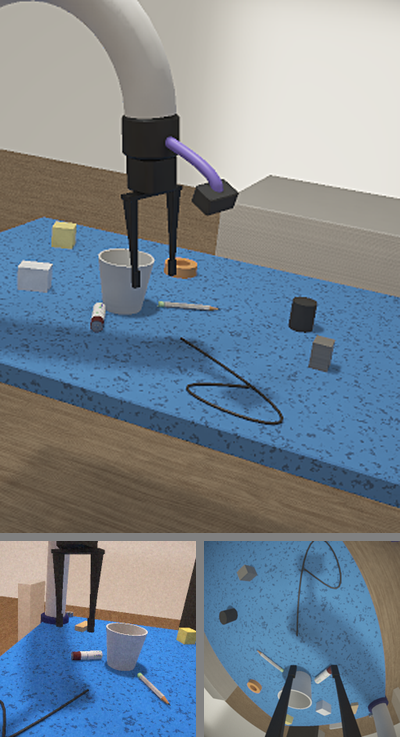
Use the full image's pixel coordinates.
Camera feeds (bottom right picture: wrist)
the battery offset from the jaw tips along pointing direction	0.067 m
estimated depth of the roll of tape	0.318 m
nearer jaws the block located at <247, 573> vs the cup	the cup
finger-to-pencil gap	0.164 m
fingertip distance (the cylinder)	0.241 m
